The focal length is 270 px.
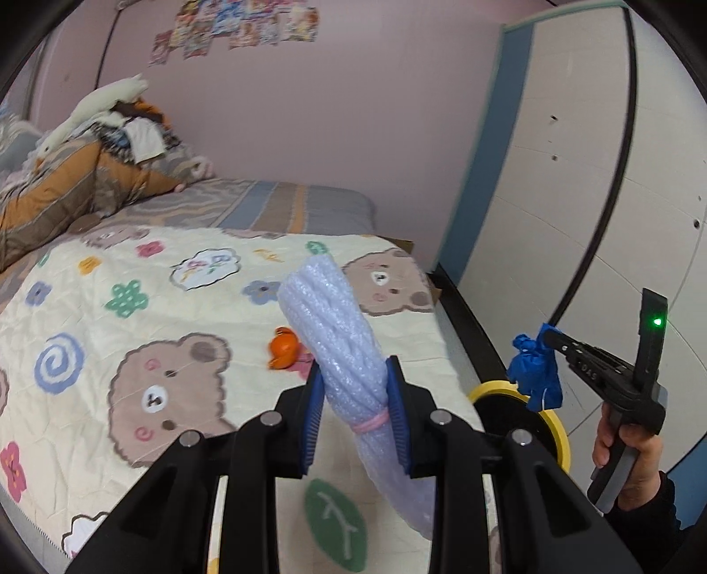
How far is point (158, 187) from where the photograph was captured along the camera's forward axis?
101.3 cm

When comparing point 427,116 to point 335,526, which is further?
point 427,116

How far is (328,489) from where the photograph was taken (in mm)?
227

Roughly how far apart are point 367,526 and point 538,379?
0.857ft

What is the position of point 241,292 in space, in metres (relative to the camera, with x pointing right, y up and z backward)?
(-0.204, 0.013, -0.466)

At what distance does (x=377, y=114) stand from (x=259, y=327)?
5.065 ft

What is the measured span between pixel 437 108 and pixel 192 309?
173.7cm

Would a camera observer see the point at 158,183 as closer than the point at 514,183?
Yes

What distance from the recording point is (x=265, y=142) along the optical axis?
4.670 feet

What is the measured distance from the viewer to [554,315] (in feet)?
2.74

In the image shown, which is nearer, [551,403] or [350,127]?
[551,403]

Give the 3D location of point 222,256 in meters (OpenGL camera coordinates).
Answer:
(-0.310, 0.104, -0.581)

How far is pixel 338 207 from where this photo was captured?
1.25 metres

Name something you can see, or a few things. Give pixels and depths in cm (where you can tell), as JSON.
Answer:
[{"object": "bin", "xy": [553, 433], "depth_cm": 39.9}, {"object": "bear-print quilt", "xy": [133, 309], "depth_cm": 36.5}, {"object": "orange peel", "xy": [283, 349], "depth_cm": 36.2}, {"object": "scrap", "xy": [535, 371], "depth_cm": 27.2}, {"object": "pale blue foam net sleeve", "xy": [332, 322]}]

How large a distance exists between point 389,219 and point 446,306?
700 millimetres

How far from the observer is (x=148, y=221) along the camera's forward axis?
0.80 m

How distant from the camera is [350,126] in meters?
1.41

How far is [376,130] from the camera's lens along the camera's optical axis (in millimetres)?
1431
